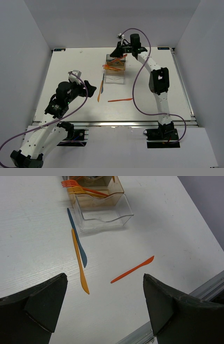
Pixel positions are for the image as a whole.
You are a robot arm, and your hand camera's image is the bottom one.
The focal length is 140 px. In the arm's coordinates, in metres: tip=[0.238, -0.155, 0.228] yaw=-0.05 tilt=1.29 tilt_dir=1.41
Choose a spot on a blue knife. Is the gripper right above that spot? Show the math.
Blue knife: at (77, 238)
Spot straight below the gripper: (75, 298)
Error right in the image ≈ -0.009 m
Error up in the image ≈ 0.165 m
Image right, in the arm's axes = (cos(yaw), sin(yaw)) = (cos(-0.05), sin(-0.05)) = (0.999, -0.050)
Image up, in the arm's axes = (-sin(yaw), cos(yaw)) = (0.050, 0.999)
Move = error right · image right + error up · image up = -0.009 · (0.999, -0.050) + 0.165 · (0.050, 0.999) = (-0.001, 0.165) m
Target = tip + move = (0.238, -0.155) + (-0.001, 0.165) = (0.237, 0.010) m
Distance to move = √((-0.001)² + 0.165²) = 0.165 m
Lined up (within 0.02 m)? 0.165 ≥ 0.02, so no
